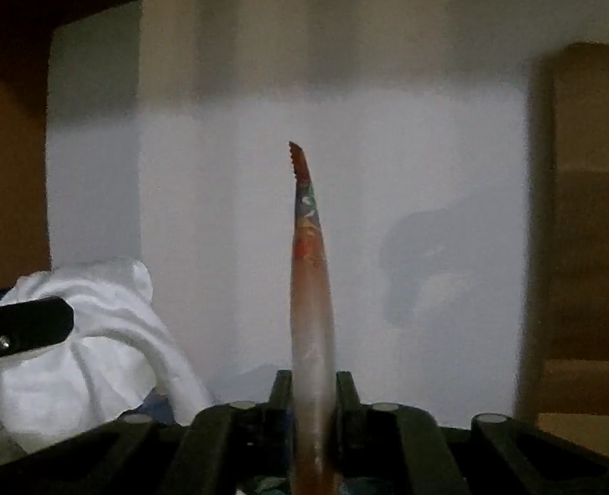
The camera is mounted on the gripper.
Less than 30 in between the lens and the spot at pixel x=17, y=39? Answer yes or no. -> yes
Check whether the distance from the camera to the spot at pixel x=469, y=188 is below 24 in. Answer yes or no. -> yes
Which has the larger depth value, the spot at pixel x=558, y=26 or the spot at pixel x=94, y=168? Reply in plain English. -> The spot at pixel x=94, y=168 is more distant.
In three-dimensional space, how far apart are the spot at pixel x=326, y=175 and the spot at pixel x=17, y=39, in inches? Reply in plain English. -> I'd say 13.9 in.
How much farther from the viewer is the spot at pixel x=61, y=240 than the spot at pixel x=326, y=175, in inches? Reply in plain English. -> 3.3 in farther.
